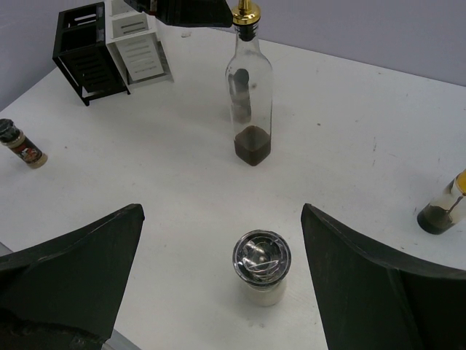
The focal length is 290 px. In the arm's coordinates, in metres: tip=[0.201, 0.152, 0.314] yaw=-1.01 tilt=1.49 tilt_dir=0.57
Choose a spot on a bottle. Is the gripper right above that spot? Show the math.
Bottle: at (250, 74)
Where the gripper would land: (253, 312)
Gap right in the image ≈ 0.015 m
Gap up in the image ≈ 0.254 m
Image right, in the arm's axes = (cos(yaw), sin(yaw)) = (cos(-1.01), sin(-1.01)) = (0.532, -0.847)
Image up, in the arm's axes = (-sin(yaw), cos(yaw)) = (0.847, 0.532)
Move = gap right × image right + gap up × image up = 0.015 × (0.532, -0.847) + 0.254 × (0.847, 0.532) = (0.223, 0.122) m
Target = tip + move = (0.201, 0.152) + (0.223, 0.122) = (0.424, 0.274) m
Distance to move = √(0.223² + 0.122²) = 0.254 m
Lined up (within 0.02 m)? 0.254 ≥ 0.02, so no
